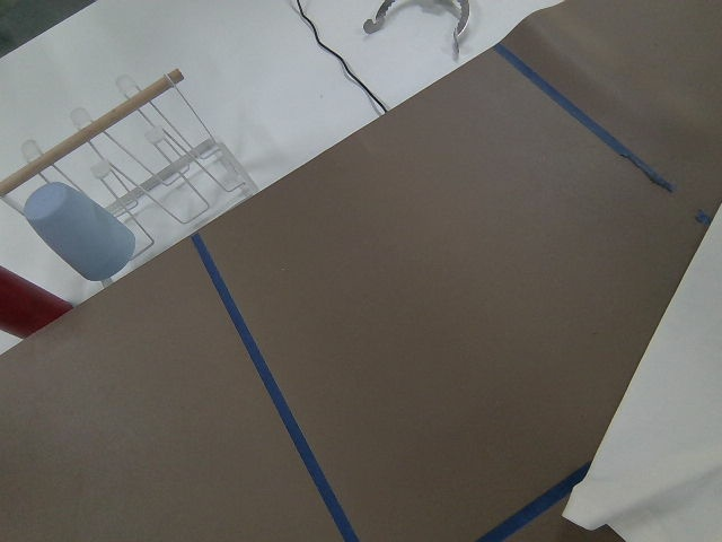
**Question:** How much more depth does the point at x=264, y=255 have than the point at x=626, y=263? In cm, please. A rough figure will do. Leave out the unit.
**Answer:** 8

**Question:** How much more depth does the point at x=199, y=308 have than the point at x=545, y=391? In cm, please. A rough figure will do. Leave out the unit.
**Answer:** 10

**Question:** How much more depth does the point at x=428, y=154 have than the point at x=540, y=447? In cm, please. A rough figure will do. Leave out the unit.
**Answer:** 14

